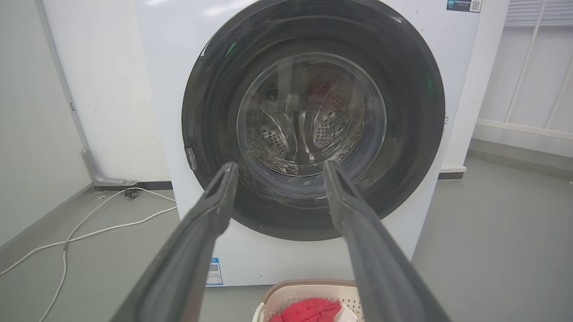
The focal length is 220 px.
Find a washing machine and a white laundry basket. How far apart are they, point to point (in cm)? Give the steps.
Washing machine: pixel (299, 83), depth: about 43.8 cm
White laundry basket: pixel (293, 291), depth: about 50.3 cm
Difference in the image plane: about 45.7 cm
Depth difference = 50.3 - 43.8 = 6.5 cm
Total distance = sqrt(difference in the image plane^2 + depth difference^2) = sqrt(45.7^2 + 6.5^2) = 46.2 cm
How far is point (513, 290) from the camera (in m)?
0.609
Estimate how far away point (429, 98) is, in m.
0.388
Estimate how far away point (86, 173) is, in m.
1.052
